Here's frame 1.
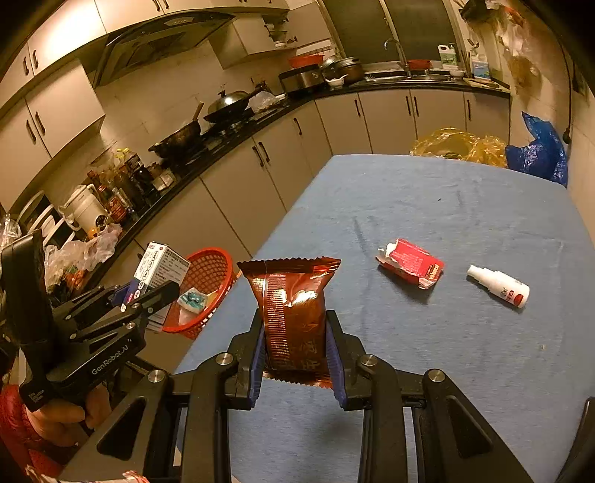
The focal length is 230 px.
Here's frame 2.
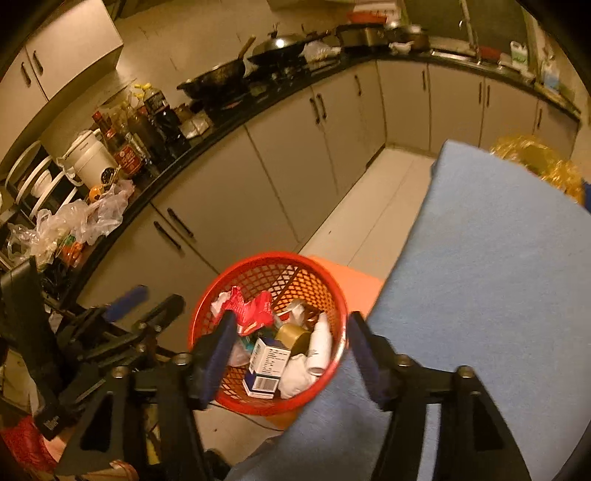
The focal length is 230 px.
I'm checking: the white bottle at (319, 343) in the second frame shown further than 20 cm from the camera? Yes
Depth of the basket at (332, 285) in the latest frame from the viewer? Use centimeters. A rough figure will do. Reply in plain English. The distance from the camera to the basket at (332, 285) in the latest frame comes out to 25 cm.
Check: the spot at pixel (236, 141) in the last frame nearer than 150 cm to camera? Yes
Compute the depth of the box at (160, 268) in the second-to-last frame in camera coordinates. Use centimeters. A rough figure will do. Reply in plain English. The box at (160, 268) in the second-to-last frame is at a depth of 17 cm.
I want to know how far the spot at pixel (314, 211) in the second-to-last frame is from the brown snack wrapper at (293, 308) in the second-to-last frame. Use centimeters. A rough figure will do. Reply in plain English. Going straight from the spot at pixel (314, 211) in the second-to-last frame to the brown snack wrapper at (293, 308) in the second-to-last frame covers 36 cm.
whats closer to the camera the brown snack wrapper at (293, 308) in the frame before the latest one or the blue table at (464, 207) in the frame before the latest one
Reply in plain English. Comparing the brown snack wrapper at (293, 308) in the frame before the latest one with the blue table at (464, 207) in the frame before the latest one, the nearer to the camera is the brown snack wrapper.
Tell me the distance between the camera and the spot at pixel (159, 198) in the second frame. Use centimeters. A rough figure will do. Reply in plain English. The depth of the spot at pixel (159, 198) in the second frame is 55 cm.
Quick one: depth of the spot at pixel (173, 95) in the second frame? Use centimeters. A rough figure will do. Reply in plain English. In camera coordinates, the spot at pixel (173, 95) in the second frame has a depth of 81 cm.
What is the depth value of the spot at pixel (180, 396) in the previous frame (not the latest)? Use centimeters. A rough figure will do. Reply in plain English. The spot at pixel (180, 396) in the previous frame (not the latest) lies at roughly 6 cm from the camera.
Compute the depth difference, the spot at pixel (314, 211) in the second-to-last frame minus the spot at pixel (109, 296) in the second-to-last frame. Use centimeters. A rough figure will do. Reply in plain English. The spot at pixel (314, 211) in the second-to-last frame sits deeper in the scene than the spot at pixel (109, 296) in the second-to-last frame, by 29 cm.
